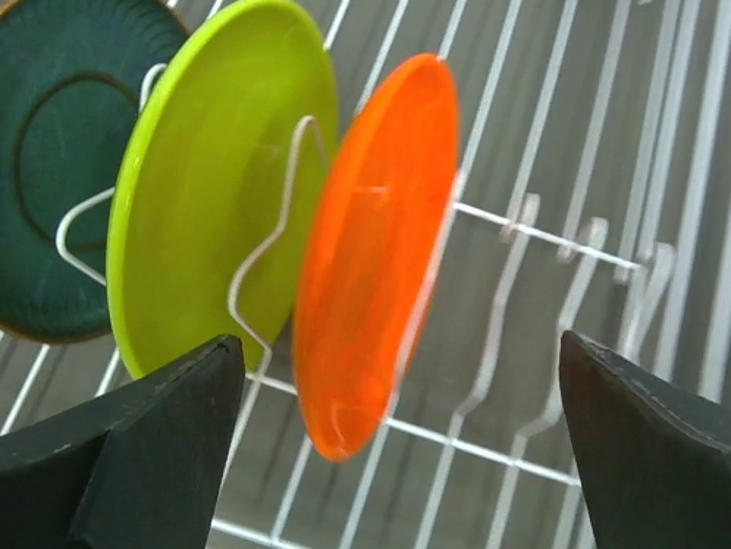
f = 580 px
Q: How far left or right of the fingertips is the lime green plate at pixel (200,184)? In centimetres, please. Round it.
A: For the fingers to line up with the lime green plate at pixel (200,184), the hand should shift 6 centimetres to the left.
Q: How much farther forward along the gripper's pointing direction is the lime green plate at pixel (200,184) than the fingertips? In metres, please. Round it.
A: The forward offset of the lime green plate at pixel (200,184) from the gripper's fingertips along the approach axis is 0.06 metres.
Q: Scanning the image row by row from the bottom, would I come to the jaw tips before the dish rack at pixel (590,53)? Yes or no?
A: Yes.
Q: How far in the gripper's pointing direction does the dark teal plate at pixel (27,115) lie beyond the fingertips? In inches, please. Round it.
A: Counting only the direction the gripper points, the dark teal plate at pixel (27,115) is ahead of the jaw tips by 3 inches.
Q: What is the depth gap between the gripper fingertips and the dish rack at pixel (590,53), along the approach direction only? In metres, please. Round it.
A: The forward distance from the fingertips along the gripper's pointing direction to the dish rack at pixel (590,53) is 0.24 metres.
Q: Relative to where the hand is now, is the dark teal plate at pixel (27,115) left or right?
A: From the hand's current position, the dark teal plate at pixel (27,115) is to the left.
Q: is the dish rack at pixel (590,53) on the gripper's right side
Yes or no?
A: Yes.
